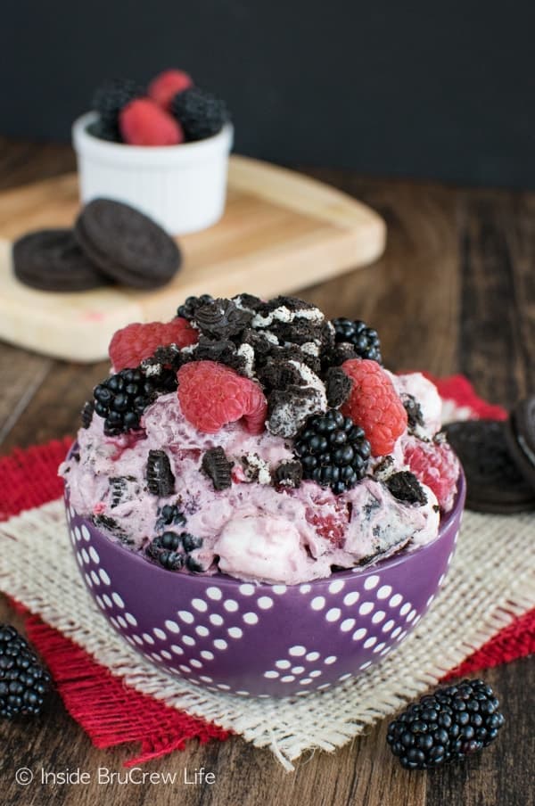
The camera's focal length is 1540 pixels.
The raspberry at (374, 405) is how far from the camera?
around 403mm
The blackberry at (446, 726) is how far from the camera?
around 404mm
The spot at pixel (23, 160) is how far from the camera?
around 882mm
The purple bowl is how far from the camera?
around 392mm
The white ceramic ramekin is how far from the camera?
around 706mm
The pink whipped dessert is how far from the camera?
around 402mm
